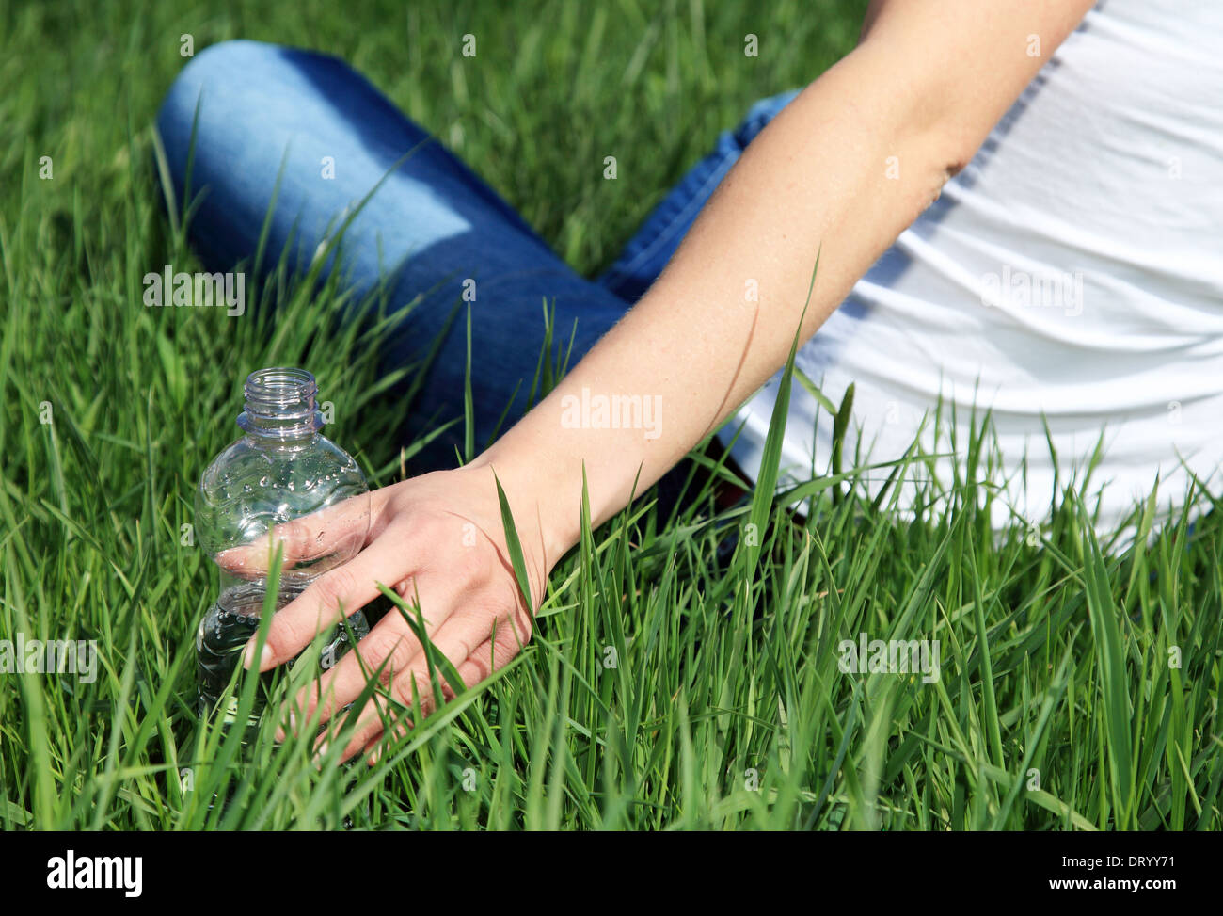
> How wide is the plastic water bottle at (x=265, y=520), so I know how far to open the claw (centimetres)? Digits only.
8
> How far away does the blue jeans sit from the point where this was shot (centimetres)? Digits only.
108
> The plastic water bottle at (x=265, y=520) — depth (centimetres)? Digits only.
85
